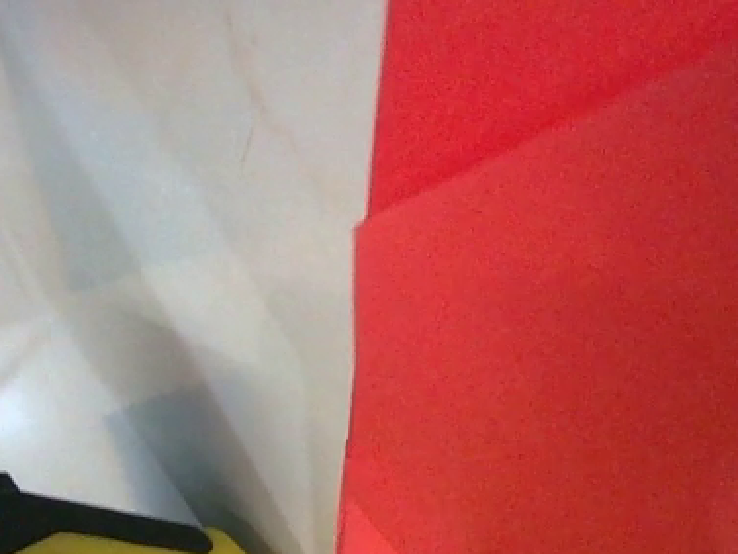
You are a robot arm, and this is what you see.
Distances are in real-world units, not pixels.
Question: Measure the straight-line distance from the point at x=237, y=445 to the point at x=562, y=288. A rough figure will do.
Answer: approximately 9 cm

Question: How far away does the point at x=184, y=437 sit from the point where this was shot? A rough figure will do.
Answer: approximately 17 cm

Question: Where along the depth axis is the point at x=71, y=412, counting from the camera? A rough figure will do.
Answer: approximately 25 cm

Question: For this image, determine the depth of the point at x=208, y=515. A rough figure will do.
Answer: approximately 17 cm

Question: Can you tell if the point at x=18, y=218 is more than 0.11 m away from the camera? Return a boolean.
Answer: true

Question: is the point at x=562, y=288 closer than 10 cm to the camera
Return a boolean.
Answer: true

